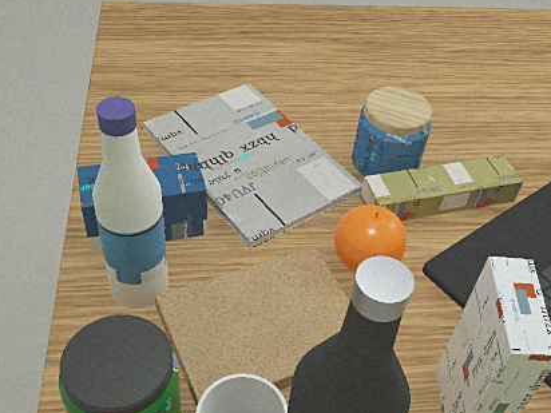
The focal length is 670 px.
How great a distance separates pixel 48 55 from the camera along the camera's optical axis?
7.266 ft

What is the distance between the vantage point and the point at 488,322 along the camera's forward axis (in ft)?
1.675

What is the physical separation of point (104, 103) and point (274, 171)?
31.3 cm

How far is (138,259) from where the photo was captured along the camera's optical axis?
621 mm

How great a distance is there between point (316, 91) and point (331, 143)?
0.113m

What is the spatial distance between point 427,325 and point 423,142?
0.739ft

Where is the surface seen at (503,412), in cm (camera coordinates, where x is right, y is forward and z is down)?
(18.1, 52.2, 16.3)

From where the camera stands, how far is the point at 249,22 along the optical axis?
1068mm

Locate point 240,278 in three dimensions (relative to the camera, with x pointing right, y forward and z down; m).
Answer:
(-0.036, 0.683, 0.074)

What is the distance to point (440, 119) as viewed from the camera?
0.926 meters

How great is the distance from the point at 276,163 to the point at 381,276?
49.3cm

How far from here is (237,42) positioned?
3.363 ft

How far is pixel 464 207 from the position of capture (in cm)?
80.0

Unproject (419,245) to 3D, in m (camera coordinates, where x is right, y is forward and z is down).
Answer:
(0.165, 0.760, 0.044)

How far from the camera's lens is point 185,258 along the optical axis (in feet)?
2.375

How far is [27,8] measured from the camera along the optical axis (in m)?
2.403
